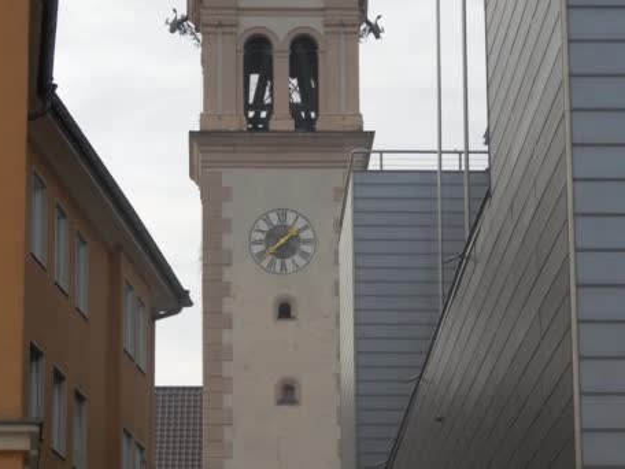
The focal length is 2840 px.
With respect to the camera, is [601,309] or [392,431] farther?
[392,431]

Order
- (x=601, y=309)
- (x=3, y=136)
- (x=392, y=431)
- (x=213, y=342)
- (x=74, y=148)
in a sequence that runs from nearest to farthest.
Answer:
(x=601, y=309) → (x=3, y=136) → (x=74, y=148) → (x=392, y=431) → (x=213, y=342)

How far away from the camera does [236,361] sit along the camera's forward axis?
71.1 metres

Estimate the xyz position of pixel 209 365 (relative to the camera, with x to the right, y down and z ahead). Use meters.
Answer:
(-2.58, 3.26, 70.79)

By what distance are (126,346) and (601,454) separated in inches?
797

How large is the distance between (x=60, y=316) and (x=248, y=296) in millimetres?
35400

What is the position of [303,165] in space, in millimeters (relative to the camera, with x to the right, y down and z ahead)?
(-228, -1775, 72813)

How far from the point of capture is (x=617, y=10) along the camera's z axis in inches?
963

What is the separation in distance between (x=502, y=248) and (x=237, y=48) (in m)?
44.8

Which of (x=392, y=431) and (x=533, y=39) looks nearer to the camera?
(x=533, y=39)

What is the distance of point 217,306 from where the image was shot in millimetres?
71544

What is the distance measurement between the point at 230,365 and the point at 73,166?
3459cm

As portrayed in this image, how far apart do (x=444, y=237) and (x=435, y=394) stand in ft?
50.6

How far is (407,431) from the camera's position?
152 ft

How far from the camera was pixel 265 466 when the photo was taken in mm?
70430

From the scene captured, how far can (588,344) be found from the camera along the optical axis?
23.8m

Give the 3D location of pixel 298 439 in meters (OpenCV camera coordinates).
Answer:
(-0.36, 5.11, 70.87)

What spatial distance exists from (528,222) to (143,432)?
19.4 m

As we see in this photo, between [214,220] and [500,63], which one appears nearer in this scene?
[500,63]

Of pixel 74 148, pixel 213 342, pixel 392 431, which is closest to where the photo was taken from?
pixel 74 148

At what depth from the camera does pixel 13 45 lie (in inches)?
1114

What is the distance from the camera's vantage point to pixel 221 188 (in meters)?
72.4

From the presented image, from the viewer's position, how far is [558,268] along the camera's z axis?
24582 millimetres
